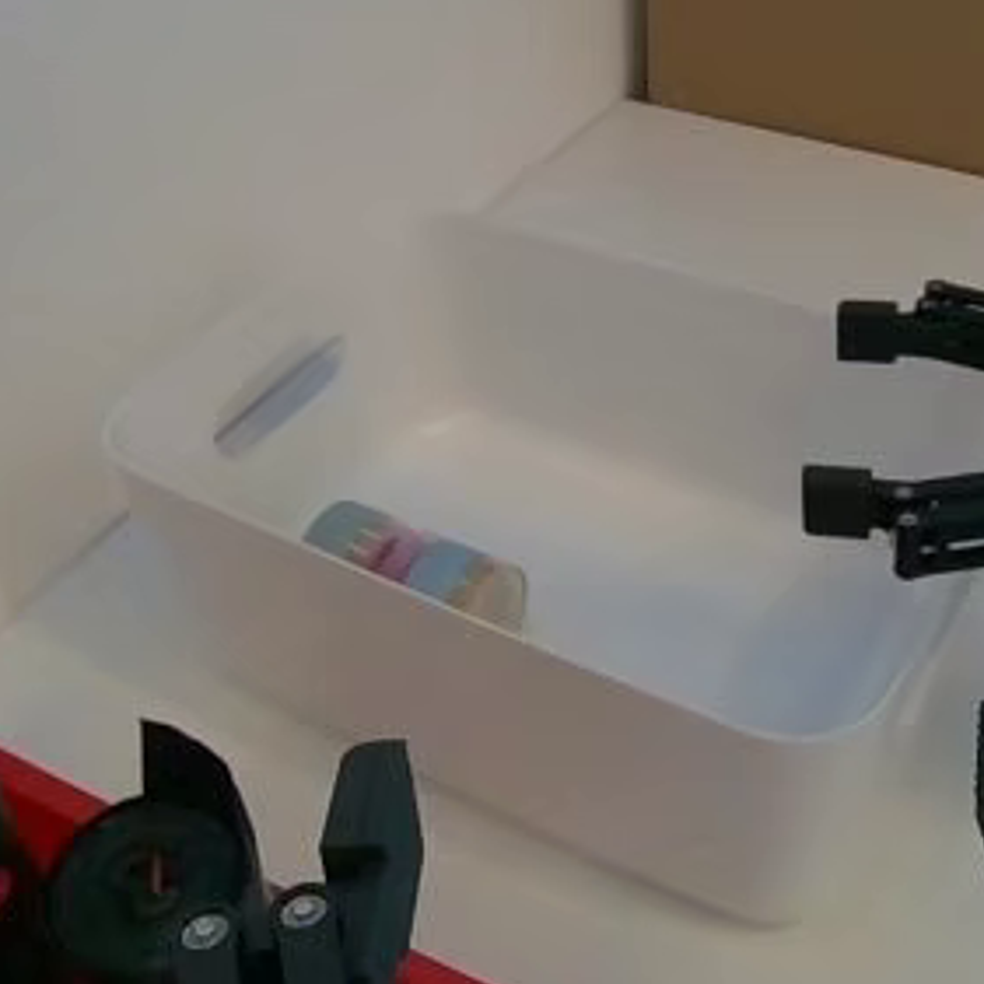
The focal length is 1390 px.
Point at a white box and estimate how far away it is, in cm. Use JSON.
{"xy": [576, 411], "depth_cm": 63.3}
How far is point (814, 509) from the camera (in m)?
0.36
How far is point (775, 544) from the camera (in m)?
0.59
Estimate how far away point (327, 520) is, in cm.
54.5
